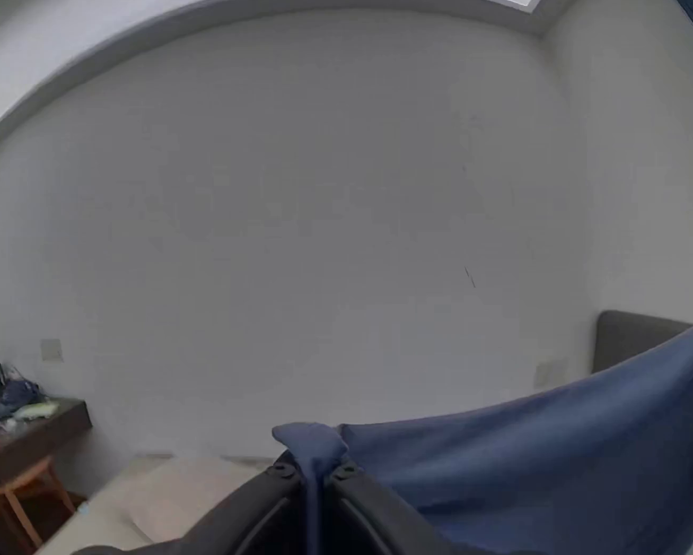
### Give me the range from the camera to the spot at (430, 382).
It's about 0.991 meters away.

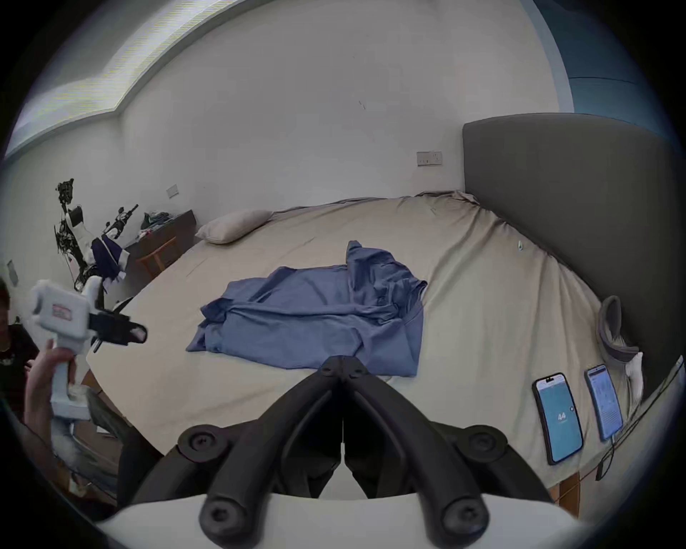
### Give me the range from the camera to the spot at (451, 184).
It's about 1.201 meters away.

